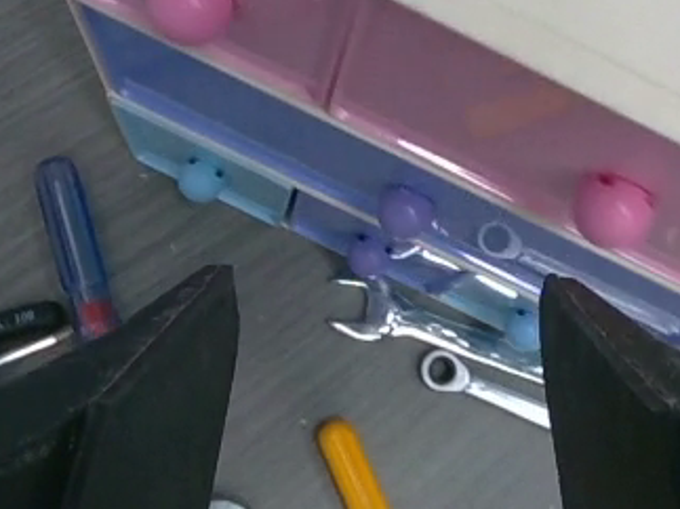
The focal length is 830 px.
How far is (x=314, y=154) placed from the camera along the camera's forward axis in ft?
0.907

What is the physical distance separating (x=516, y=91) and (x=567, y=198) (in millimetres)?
54

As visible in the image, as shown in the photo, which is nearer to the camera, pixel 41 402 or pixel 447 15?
pixel 41 402

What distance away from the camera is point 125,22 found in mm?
226

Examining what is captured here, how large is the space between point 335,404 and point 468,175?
17.7cm

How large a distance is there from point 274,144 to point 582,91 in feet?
0.487

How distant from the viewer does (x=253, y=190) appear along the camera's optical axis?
0.350 meters

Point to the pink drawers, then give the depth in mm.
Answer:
(262, 32), 199 mm

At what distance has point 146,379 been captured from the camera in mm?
97

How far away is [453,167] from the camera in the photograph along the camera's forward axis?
22.7 centimetres

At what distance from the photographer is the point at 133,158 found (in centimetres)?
38.3

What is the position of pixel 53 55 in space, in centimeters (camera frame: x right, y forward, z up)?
(-13.3, 38.6, 9.3)

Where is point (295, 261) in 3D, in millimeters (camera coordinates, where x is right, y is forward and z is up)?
(-20, 384, -3)

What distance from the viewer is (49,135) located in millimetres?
380

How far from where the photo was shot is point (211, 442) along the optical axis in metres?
0.134

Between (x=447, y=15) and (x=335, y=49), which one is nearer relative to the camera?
(x=447, y=15)

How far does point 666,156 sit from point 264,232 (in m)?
0.241
